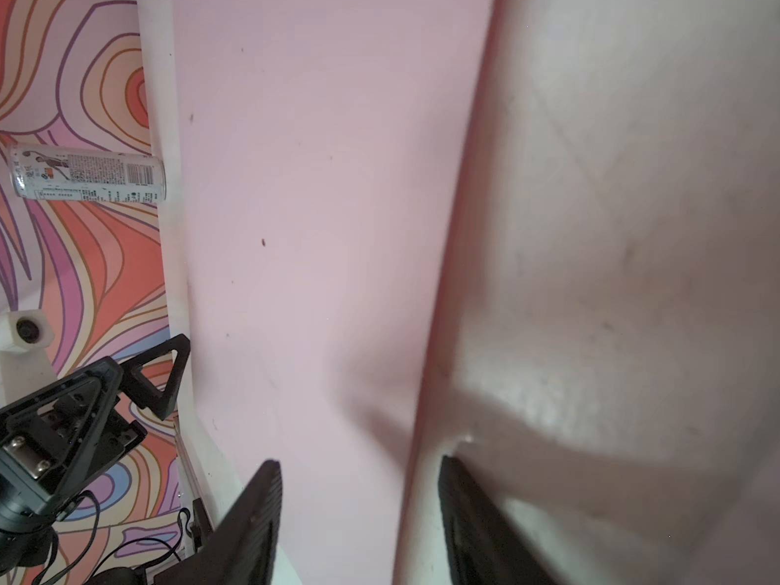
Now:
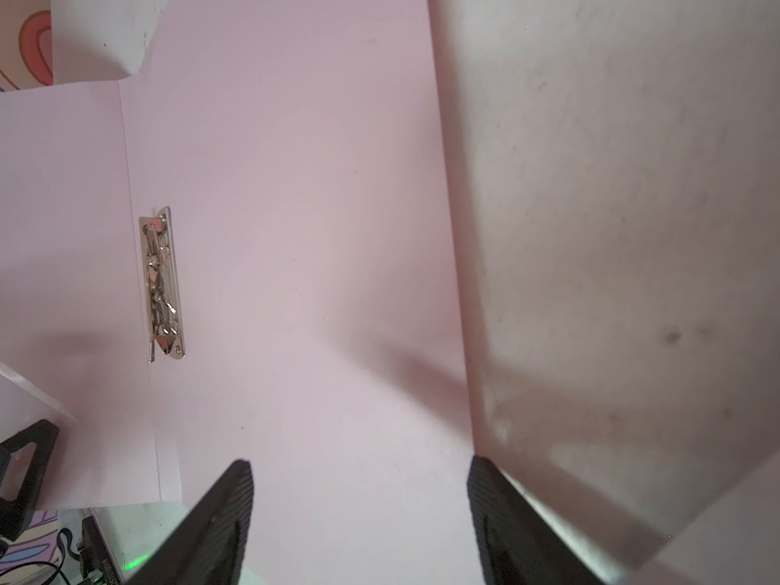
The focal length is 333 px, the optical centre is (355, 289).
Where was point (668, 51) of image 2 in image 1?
out of view
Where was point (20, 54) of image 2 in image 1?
[127, 106]
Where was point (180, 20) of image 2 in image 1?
out of view
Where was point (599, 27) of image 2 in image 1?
out of view
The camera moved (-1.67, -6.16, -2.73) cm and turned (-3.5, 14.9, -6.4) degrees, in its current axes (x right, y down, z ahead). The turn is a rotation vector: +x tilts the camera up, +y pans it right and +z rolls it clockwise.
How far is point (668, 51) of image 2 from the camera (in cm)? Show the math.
Match in image 1: out of view, so can't triangulate
Depth by eye ≈ 6.8 cm
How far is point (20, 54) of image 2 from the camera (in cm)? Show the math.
Match in image 1: (127, 106)
Lens distortion: small, but non-square pixels can throw off triangulation
Depth by eye ≈ 44.1 cm
